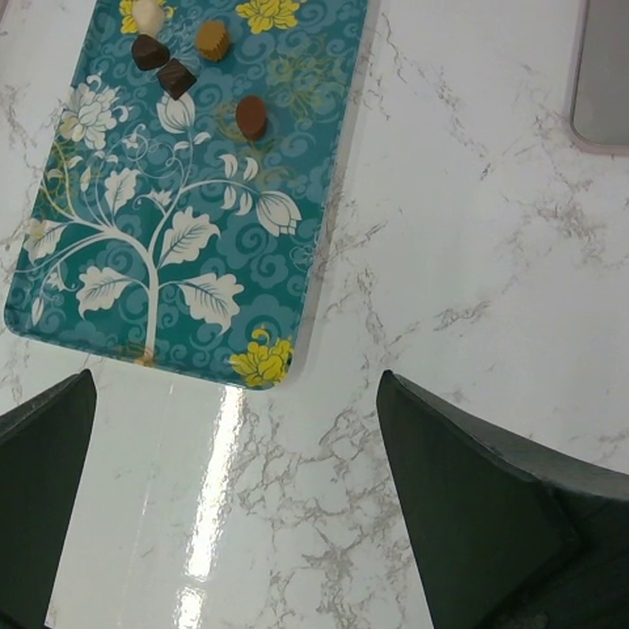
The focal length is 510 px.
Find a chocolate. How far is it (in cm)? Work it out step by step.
Location: (151, 53)
Edge pixels: (132, 44), (162, 64)
Size in pixels = √((162 − 132)² + (64 − 44)²) = 36 px
Physical size ≈ 3.3 cm
Depth = focal length × physical size ÷ size in pixels = 510 × 3.3 ÷ 36 = 46.8 cm
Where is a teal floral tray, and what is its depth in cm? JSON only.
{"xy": [168, 252], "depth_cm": 42.7}
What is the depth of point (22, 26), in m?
0.545
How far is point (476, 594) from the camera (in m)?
0.089
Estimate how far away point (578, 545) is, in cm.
6.2
